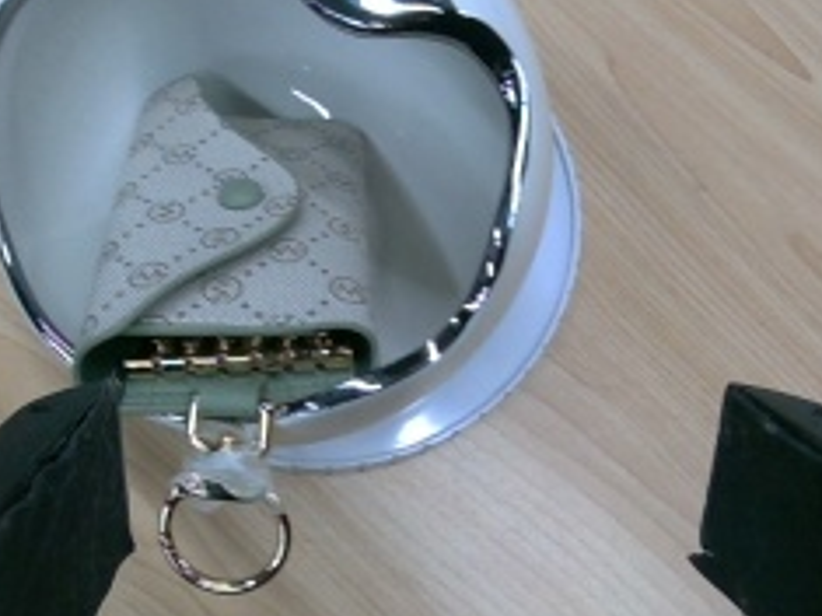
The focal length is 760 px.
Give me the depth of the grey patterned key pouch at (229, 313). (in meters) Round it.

0.16 m from the camera.

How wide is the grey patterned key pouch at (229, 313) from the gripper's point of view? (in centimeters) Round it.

Something like 6 cm.

